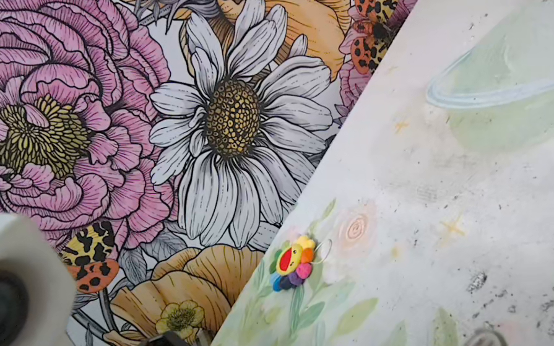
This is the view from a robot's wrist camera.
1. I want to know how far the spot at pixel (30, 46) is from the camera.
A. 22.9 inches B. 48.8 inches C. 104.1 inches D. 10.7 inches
A
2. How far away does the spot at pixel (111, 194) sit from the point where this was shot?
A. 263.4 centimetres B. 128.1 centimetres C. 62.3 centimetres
C
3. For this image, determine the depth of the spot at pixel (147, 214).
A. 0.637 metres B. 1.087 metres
A
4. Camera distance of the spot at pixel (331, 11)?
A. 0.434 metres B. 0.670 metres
B
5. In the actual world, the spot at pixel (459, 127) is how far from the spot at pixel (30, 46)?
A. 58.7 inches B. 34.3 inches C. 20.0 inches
C
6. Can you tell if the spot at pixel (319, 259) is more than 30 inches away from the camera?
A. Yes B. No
B
